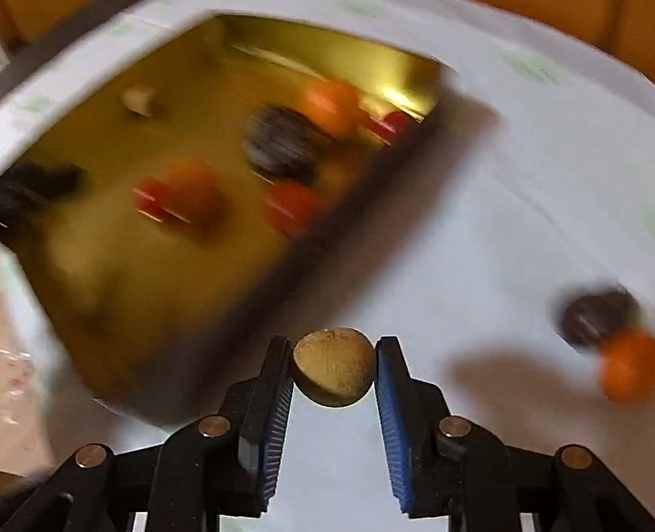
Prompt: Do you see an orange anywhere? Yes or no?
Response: yes

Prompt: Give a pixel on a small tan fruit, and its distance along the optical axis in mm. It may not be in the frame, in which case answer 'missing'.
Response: 332,366, 109 millimeters

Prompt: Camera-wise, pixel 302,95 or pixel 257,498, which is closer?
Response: pixel 257,498

